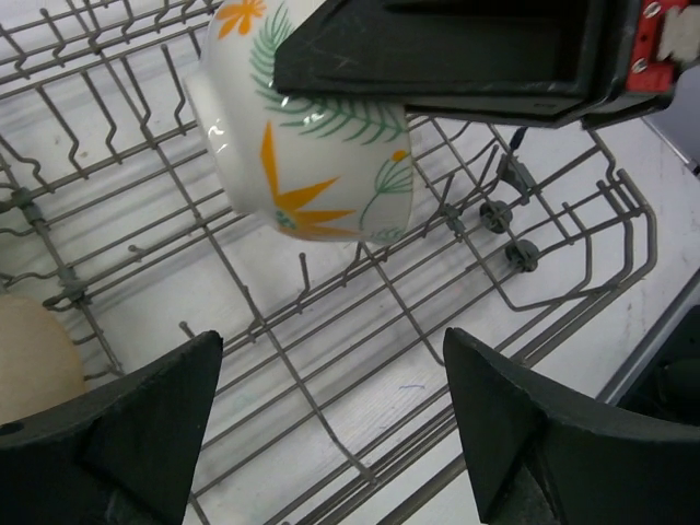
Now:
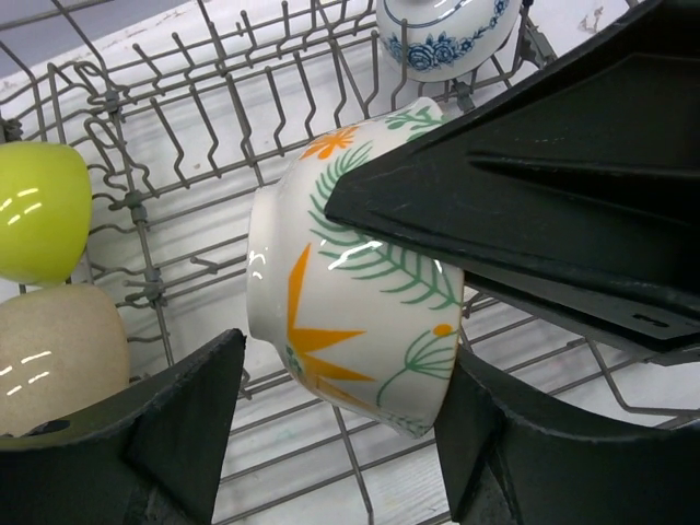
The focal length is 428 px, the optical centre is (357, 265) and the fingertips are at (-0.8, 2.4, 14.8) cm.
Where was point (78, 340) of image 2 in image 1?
[20, 350]
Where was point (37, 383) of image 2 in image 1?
out of view
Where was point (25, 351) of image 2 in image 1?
out of view
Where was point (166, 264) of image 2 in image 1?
[78, 262]
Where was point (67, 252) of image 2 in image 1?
out of view
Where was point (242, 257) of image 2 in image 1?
[162, 242]
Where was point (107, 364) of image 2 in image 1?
[58, 368]
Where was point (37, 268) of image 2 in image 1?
out of view
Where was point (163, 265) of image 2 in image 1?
[75, 263]
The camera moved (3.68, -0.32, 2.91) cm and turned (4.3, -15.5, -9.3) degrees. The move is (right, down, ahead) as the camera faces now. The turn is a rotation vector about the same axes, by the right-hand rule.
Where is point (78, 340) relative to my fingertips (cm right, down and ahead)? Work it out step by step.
Match in image 1: (20, 350)
Lens distortion: small
Without the rotation = (20, 350) rotated by (-4.3, 15.5, 9.3) degrees = (165, 329)
Parallax in x = 165 - 78 = 87 px
Pixels from centre = 165 - 357 = -192 px
Depth = (focal length * move right - pixels from centre * move ahead) / parallax = (428 * 3.68 - (-192) * 2.91) / 87 = (1575.04 - (-558.72)) / 87 = 2133.76 / 87 = 24.5 cm
Right of the camera ~ -16.2 cm
Down from the camera ~ 4.4 cm
Offset = (right, down, depth) - fingertips = (-16.2, 4.4, 24.5) - (-0.8, 2.4, 14.8) = (-15.4, 2.0, 9.7) cm
Between the fingers? no
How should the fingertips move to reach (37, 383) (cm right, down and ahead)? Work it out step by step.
Match in image 1: out of view, so can't triangulate
Estimated depth ~ 23.3 cm
Right of the camera ~ -17.7 cm
Down from the camera ~ 6.5 cm
Offset = (right, down, depth) - fingertips = (-17.7, 6.5, 23.3) - (-0.8, 2.4, 14.8) = (-16.9, 4.1, 8.5) cm
Between the fingers? no
